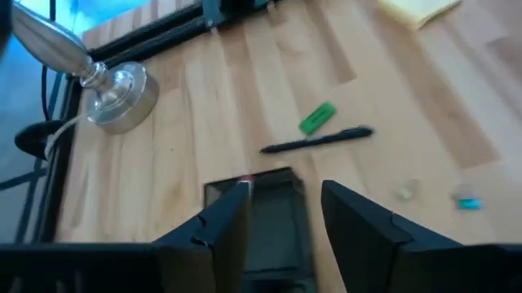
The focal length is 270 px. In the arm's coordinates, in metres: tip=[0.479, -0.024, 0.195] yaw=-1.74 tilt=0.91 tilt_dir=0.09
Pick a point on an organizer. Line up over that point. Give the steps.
Organizer: pixel (273, 236)
Where the gripper would land: (333, 256)
Error right in the picture: about -0.062 m
Error up in the picture: about 0.024 m
Picture right, in the arm's axes = (cos(yaw), sin(yaw)) = (cos(-1.74), sin(-1.74)) = (-0.168, -0.986)
Picture up, in the arm's axes = (-sin(yaw), cos(yaw)) = (0.986, -0.168)
Move = error right * picture right + error up * picture up = -0.062 * (-0.168, -0.986) + 0.024 * (0.986, -0.168) = (0.034, 0.057) m
Target = tip + move = (0.479, -0.024) + (0.034, 0.057) = (0.513, 0.033) m
Length of the move = sqrt(0.034^2 + 0.057^2) = 0.066 m
Lined up before moving (within 0.02 m)? 0.066 >= 0.02, so no
